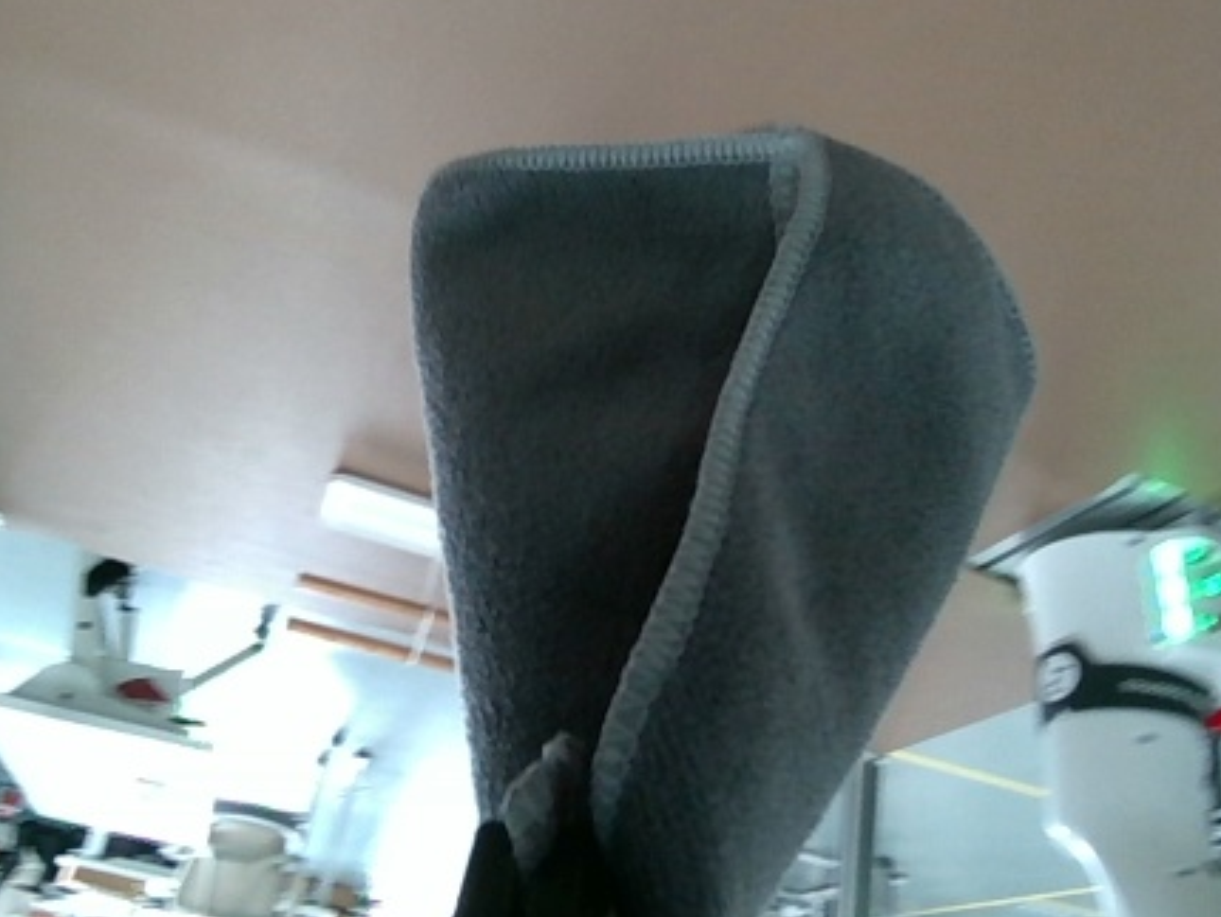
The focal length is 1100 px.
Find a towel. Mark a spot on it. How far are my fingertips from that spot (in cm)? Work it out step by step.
Where the fingertips would meet: pixel (539, 890), depth ~ 16.4 cm
Towel: pixel (728, 364), depth ~ 18.0 cm
Forward = object depth - fingertip depth = 18.0 - 16.4 = 1.6 cm
Right of the fingertips ~ 3.0 cm
Down from the fingertips ~ -8.0 cm
Distance = sqrt(forward**2 + right**2 + down**2) = sqrt(1.6**2 + 3.0**2 + (-8.0)**2) = 8.7 cm
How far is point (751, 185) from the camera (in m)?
0.187
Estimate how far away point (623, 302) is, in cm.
18.8
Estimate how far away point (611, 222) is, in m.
0.192
